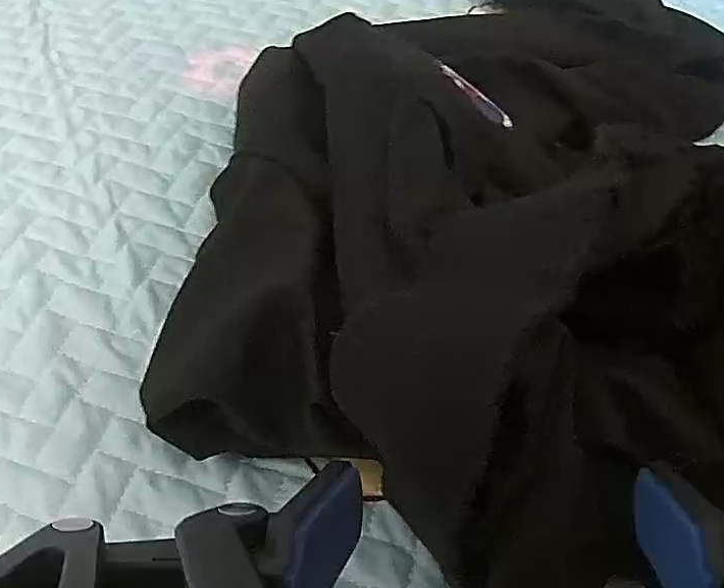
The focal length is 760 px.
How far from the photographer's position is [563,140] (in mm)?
348

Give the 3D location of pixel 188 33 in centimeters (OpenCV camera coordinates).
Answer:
(-10.3, -14.7, 40.9)

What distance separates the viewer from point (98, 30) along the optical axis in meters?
0.40

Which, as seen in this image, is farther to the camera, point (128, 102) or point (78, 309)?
point (128, 102)

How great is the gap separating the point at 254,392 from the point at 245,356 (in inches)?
0.45

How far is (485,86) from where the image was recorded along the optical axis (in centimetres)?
33.8

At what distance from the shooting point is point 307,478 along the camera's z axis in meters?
0.23

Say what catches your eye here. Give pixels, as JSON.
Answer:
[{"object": "small label", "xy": [475, 97]}, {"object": "crumpled black garment", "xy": [511, 234]}]

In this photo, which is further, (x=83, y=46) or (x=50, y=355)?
(x=83, y=46)

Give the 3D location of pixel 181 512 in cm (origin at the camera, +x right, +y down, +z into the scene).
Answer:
(-5.5, 6.3, 21.2)

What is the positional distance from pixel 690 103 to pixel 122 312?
0.32 m

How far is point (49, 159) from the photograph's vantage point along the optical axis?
0.32 m

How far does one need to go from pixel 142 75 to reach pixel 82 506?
0.788ft

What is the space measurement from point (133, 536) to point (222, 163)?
0.579ft

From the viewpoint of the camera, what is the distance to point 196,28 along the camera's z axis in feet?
1.35

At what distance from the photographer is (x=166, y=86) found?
1.203 feet

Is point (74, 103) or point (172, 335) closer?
point (172, 335)

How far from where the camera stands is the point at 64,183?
306 millimetres
